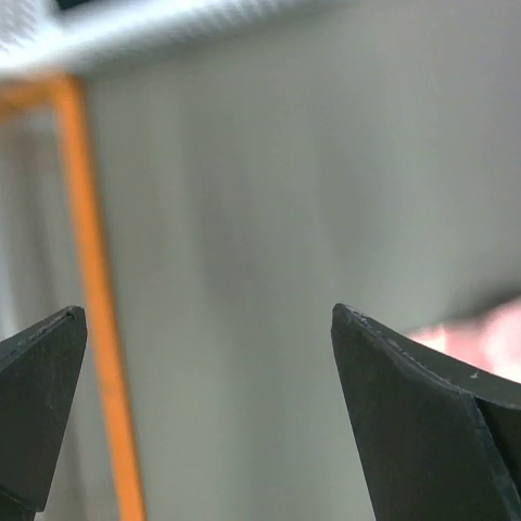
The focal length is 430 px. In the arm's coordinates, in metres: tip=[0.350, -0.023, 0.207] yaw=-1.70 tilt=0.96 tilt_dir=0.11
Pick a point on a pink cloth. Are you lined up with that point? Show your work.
Pink cloth: at (504, 342)
Where the gripper would land if lowered straight down: (287, 297)
Gap right in the picture ≈ 0.132 m
Gap up in the picture ≈ -0.024 m
Picture right, in the arm's axes = (cos(yaw), sin(yaw)) = (cos(-1.70), sin(-1.70)) = (-0.129, -0.992)
Picture up, in the arm's axes = (-sin(yaw), cos(yaw)) = (0.992, -0.129)
Move = gap right · picture right + gap up · picture up = 0.132 · (-0.129, -0.992) + (-0.024) · (0.992, -0.129) = (-0.041, -0.128) m
New position = tip + move = (0.350, -0.023) + (-0.041, -0.128) = (0.309, -0.151) m
Length of the move = √((-0.041)² + (-0.128)²) = 0.134 m
Lined up (within 0.02 m)? 0.134 ≥ 0.02, so no
